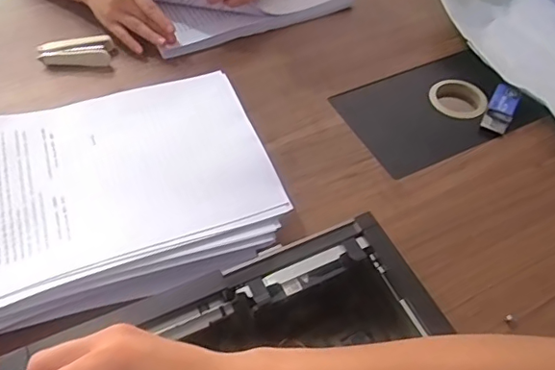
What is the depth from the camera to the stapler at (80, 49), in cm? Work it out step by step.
Opposite edges: (36, 50), (113, 49)
True size across the view ≈ 10.0 cm
Apparent size = √((113 − 36)² + (50 − 49)²) = 77 px
Focal length ≈ 540 px
Distance = focal length × true size ÷ apparent size = 540 × 10.0 ÷ 77 = 70.1 cm
